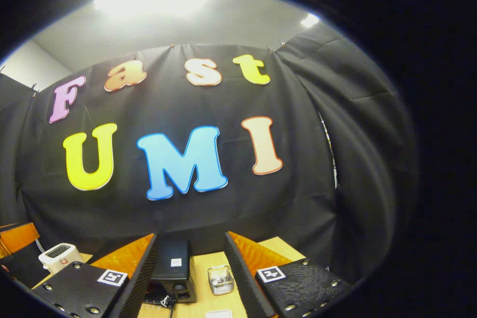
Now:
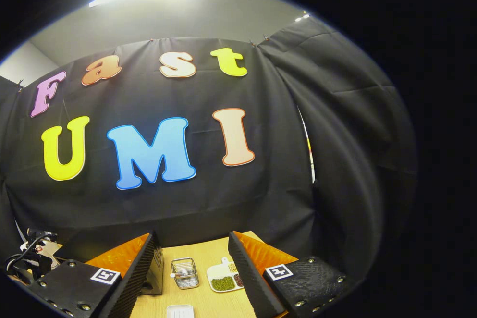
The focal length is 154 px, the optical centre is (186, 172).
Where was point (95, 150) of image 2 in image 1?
[123, 158]
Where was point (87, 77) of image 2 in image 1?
[110, 83]
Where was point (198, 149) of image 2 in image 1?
[229, 158]
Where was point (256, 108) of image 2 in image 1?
[281, 115]
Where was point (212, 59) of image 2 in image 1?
[235, 66]
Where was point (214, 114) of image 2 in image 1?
[243, 123]
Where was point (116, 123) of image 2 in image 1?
[145, 131]
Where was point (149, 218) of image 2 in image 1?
[180, 227]
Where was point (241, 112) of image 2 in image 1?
[269, 121]
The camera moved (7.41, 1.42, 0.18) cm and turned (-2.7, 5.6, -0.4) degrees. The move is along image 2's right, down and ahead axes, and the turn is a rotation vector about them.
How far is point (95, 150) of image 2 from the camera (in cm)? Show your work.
Same point in image 1: (123, 158)
Lens distortion: too large to triangulate
Depth ≈ 59.2 cm
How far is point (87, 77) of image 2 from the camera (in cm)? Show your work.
Same point in image 1: (110, 83)
Lens distortion: too large to triangulate
Depth ≈ 54.0 cm
